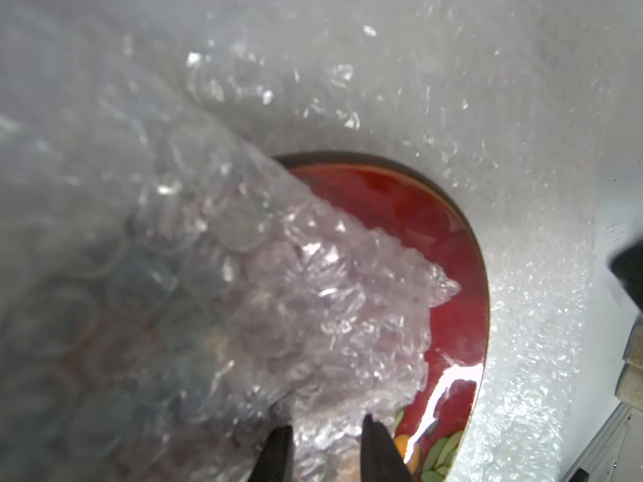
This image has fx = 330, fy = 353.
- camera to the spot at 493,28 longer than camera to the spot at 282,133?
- Yep
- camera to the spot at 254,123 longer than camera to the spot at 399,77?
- Nope
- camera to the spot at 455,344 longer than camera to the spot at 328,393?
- Yep
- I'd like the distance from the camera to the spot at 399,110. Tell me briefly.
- Close to 0.101 m.
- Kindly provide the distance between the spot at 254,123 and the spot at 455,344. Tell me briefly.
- About 0.104 m, straight-line.
